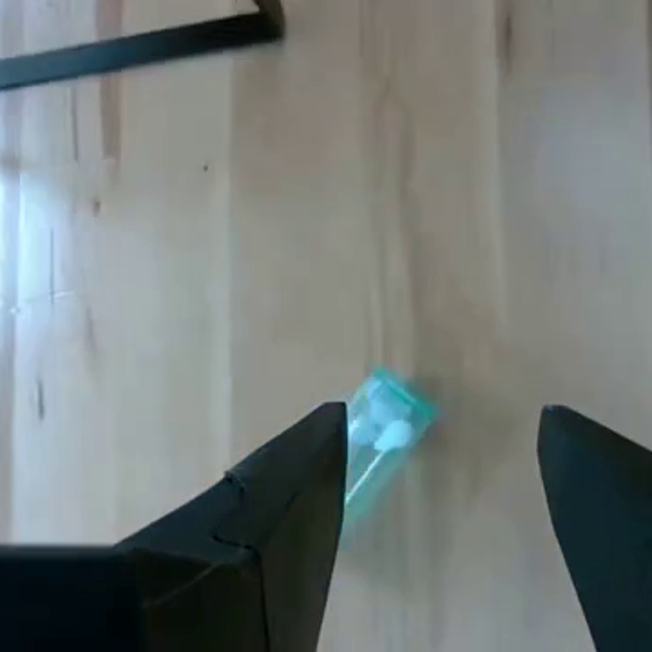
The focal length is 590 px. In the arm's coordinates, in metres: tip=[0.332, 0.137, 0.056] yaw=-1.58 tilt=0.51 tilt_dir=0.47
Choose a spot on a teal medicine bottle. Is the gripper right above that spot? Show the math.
Teal medicine bottle: at (388, 421)
Going straight down, the gripper lands at: (491, 417)
Offset right in the picture ≈ -0.029 m
Offset up in the picture ≈ -0.001 m
Picture right, in the arm's axes = (cos(yaw), sin(yaw)) = (cos(-1.58), sin(-1.58)) = (-0.009, -1.000)
Picture up, in the arm's axes = (-sin(yaw), cos(yaw)) = (1.000, -0.009)
Move = offset right · picture right + offset up · picture up = -0.029 · (-0.009, -1.000) + (-0.001) · (1.000, -0.009) = (-0.001, 0.029) m
Goal = tip + move = (0.332, 0.137) + (-0.001, 0.029) = (0.331, 0.166) m
Length of the move = √((-0.001)² + 0.029²) = 0.029 m
Lined up (within 0.02 m)? 0.029 ≥ 0.02, so no
